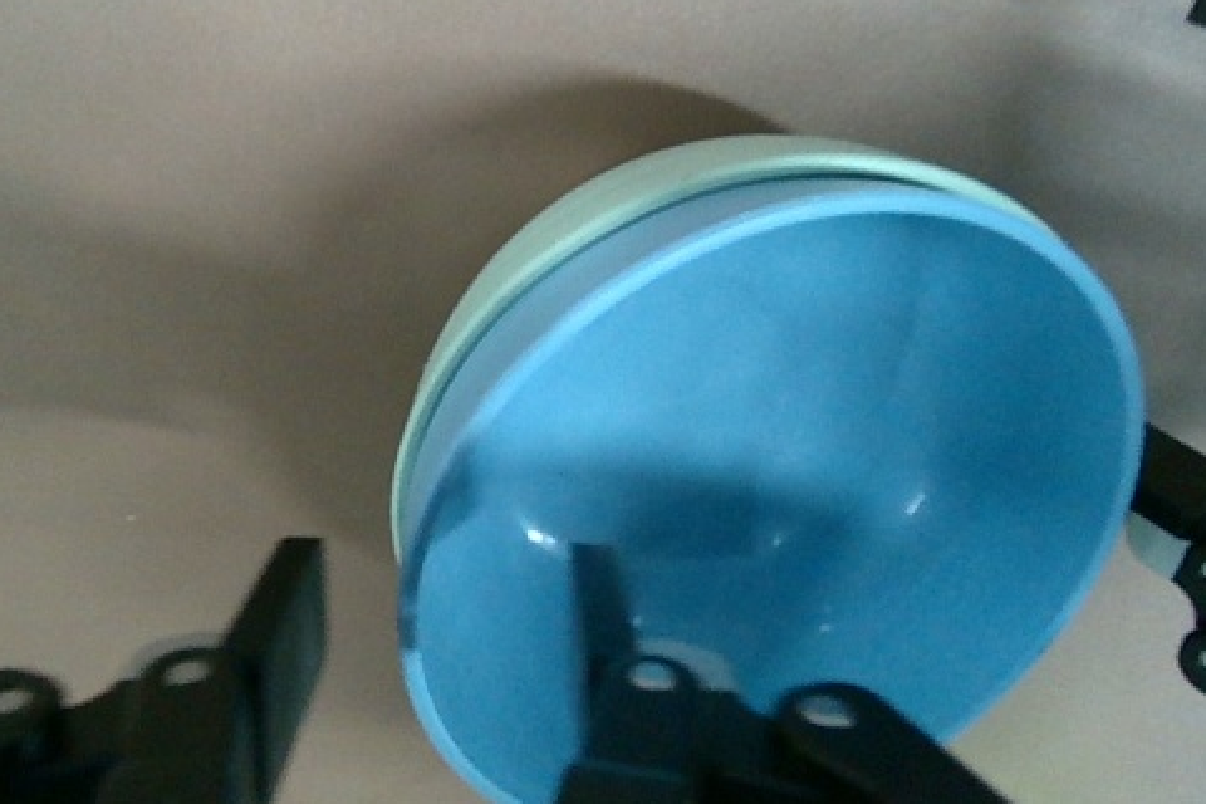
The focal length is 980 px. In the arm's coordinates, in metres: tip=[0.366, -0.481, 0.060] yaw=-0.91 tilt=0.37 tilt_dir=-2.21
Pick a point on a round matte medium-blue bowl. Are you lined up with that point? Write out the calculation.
Round matte medium-blue bowl: at (835, 403)
Going straight down, the gripper lands at: (444, 630)
Error right in the picture ≈ 0.081 m
Error up in the picture ≈ 0.015 m
Picture right, in the arm's axes = (cos(yaw), sin(yaw)) = (cos(-0.91), sin(-0.91)) = (0.614, -0.790)
Picture up, in the arm's axes = (-sin(yaw), cos(yaw)) = (0.790, 0.614)
Move = error right × picture right + error up × picture up = 0.081 × (0.614, -0.790) + 0.015 × (0.790, 0.614) = (0.062, -0.055) m
Target = tip + move = (0.366, -0.481) + (0.062, -0.055) = (0.428, -0.536) m
Distance to move = √(0.062² + (-0.055)²) = 0.083 m
Lined up (within 0.02 m)? 0.083 ≥ 0.02, so no
